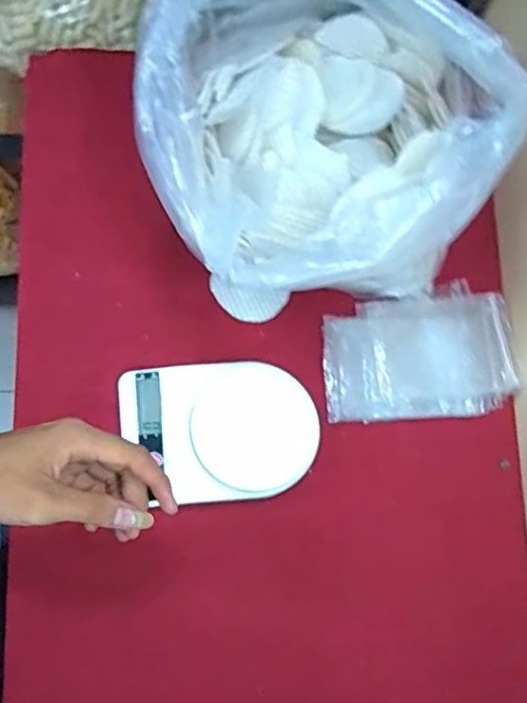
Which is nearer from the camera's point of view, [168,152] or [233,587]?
[168,152]

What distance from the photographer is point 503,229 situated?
636 millimetres

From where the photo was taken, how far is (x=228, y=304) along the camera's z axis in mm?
582

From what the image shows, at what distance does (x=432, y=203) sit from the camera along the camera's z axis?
1.435 ft

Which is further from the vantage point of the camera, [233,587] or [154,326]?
[154,326]

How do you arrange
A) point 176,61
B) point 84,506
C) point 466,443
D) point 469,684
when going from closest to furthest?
point 84,506 → point 176,61 → point 469,684 → point 466,443

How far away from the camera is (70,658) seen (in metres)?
0.460

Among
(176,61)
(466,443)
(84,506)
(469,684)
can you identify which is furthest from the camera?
(466,443)

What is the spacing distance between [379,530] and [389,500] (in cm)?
3.1

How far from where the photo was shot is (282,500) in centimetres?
52.9

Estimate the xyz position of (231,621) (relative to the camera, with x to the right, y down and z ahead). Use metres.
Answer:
(-0.030, 0.257, 0.489)

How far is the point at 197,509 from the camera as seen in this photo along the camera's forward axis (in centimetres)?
51.2

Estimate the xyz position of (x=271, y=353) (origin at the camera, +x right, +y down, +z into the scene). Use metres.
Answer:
(0.006, 0.009, 0.578)

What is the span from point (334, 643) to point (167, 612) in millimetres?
160

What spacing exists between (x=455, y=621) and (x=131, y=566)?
1.026ft

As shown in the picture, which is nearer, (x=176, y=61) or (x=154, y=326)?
(x=176, y=61)

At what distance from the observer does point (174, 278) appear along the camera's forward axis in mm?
587

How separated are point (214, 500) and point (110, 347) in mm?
181

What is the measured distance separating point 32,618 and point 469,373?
48.3cm

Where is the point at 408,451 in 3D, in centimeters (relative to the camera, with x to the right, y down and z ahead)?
(14.3, 10.7, 56.3)

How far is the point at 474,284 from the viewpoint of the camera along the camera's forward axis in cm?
63.2

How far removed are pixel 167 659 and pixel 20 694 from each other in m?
0.134

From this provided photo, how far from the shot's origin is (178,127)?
42.6 centimetres
